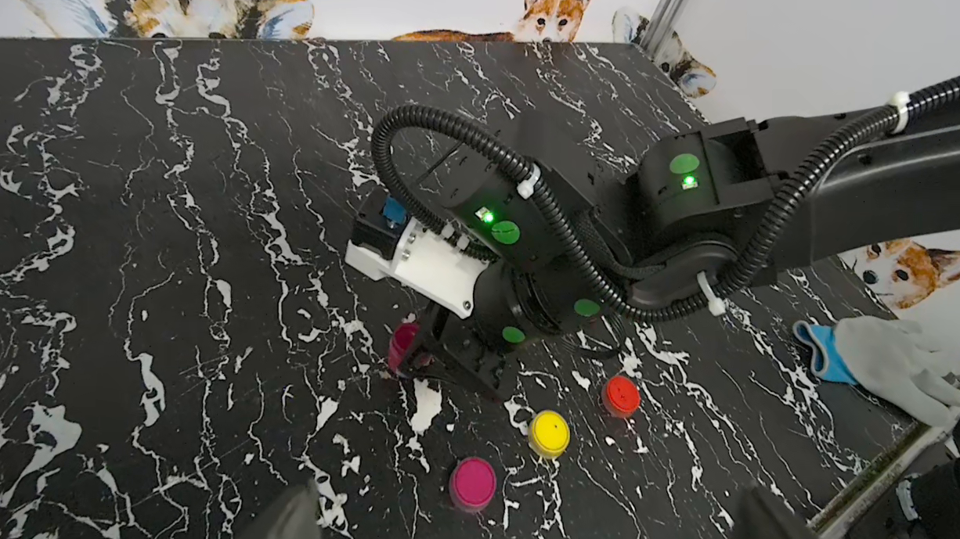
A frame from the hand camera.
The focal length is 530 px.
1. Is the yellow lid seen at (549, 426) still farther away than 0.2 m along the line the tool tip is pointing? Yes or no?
Yes
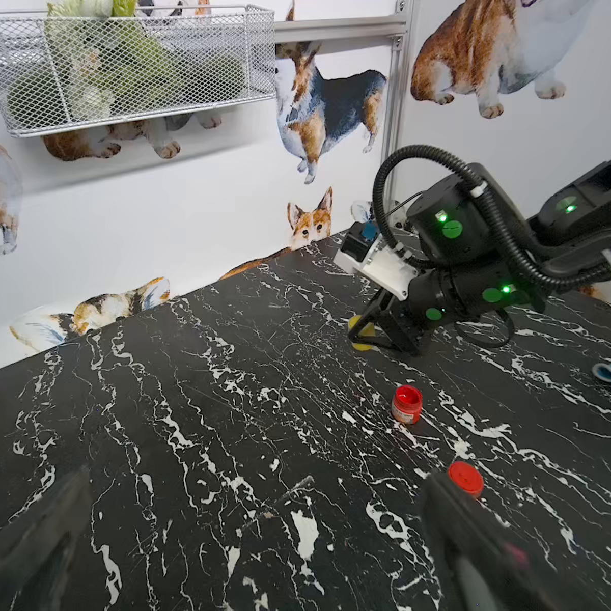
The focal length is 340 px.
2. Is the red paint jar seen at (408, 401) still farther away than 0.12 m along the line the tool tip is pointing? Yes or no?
Yes
